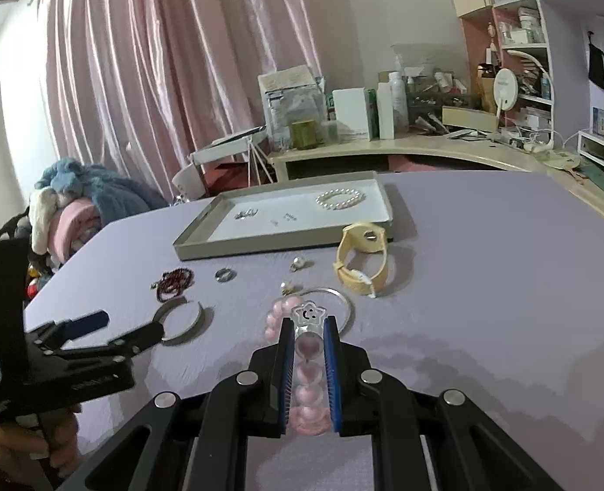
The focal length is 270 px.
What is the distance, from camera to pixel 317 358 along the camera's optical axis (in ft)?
0.359

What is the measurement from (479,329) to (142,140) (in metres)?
1.458

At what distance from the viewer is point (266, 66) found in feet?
3.263

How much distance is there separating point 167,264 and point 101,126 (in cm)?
135.8

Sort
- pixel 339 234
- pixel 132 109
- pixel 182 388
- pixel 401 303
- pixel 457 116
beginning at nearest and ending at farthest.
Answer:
pixel 182 388 → pixel 401 303 → pixel 339 234 → pixel 457 116 → pixel 132 109

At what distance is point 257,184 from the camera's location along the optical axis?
2.783 ft

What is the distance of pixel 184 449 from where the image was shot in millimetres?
52

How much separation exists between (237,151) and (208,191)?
0.593 ft

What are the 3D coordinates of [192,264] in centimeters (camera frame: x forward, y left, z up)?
(35.1, 15.1, -2.6)

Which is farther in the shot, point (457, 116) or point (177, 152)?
point (177, 152)

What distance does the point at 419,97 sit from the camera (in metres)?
0.889

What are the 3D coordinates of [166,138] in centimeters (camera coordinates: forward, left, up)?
(110.9, 65.1, 52.1)

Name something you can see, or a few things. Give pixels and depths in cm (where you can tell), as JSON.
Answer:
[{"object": "pink bead bracelet", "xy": [308, 381]}, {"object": "lilac table", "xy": [506, 280], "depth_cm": 21.1}]

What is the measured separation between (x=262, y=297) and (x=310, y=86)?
0.854 m

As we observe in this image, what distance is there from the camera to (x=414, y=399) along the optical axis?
61 mm

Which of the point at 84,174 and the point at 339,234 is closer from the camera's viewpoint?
the point at 339,234

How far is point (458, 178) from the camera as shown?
441 mm

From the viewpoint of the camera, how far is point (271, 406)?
0.063 metres
